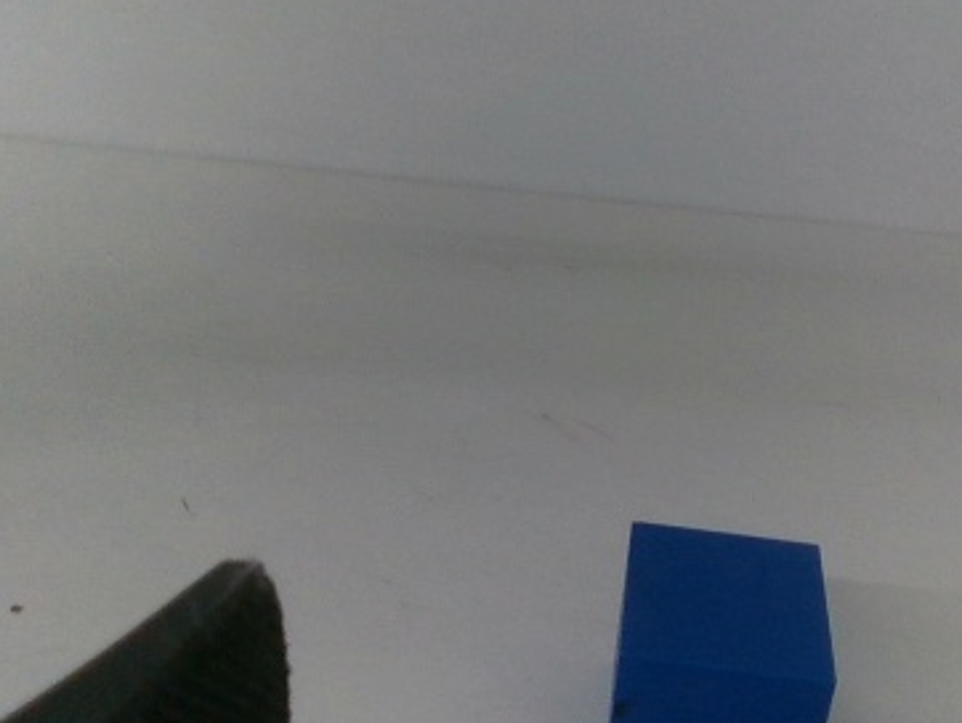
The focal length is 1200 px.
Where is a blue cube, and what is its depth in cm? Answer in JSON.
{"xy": [724, 657], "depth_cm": 26.6}
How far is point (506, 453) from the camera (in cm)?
42.3
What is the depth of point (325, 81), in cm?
63.3
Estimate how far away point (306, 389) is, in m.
0.45
